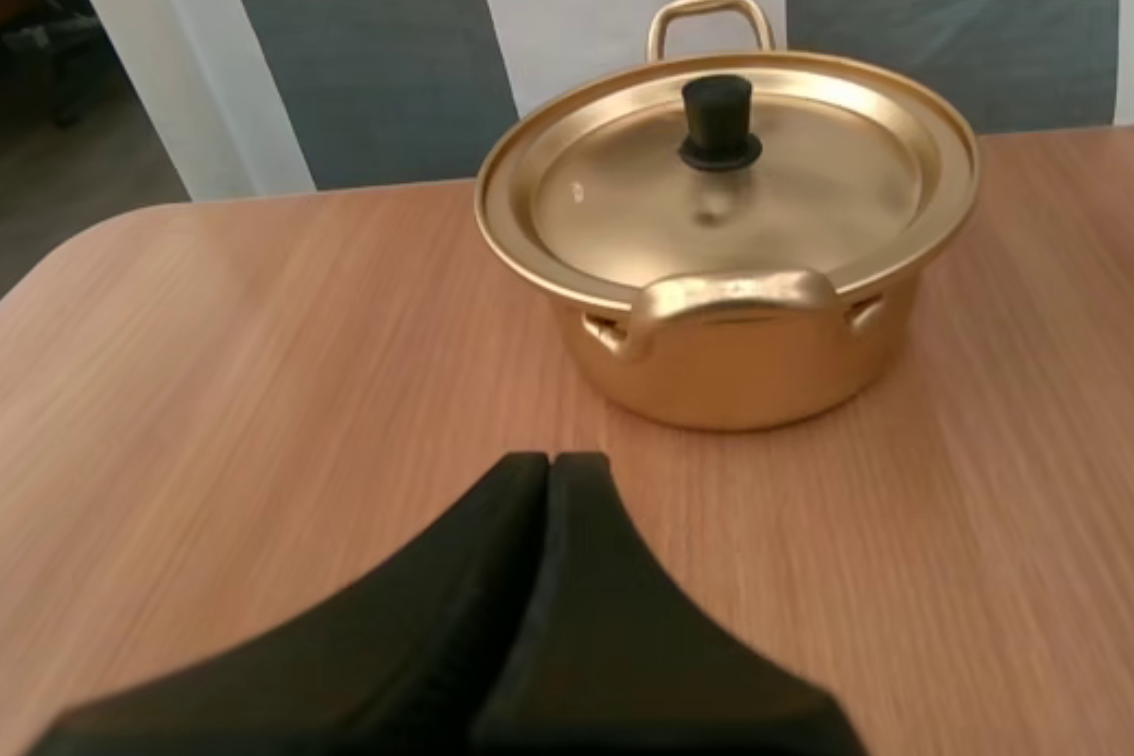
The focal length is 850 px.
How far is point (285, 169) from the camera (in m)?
0.547
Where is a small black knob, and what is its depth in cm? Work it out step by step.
Position in the image: (722, 143)
Endpoints: (721, 75), (721, 171)
Apparent size = 171 - 75 = 96 px
Real size: about 3.2 cm
Depth = focal length * real size / apparent size = 850 * 3.2 / 96 = 28.3 cm
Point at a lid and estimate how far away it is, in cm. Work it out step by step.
Position in the image: (765, 158)
Endpoints: (486, 163), (968, 130)
Apparent size = sqrt((968 - 486)^2 + (163 - 130)^2) = 483 px
Real size: about 16.7 cm
Depth = focal length * real size / apparent size = 850 * 16.7 / 483 = 29.4 cm
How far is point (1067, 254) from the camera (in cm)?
34.2
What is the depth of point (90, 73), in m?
2.937
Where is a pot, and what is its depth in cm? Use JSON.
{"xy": [726, 219], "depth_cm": 26.2}
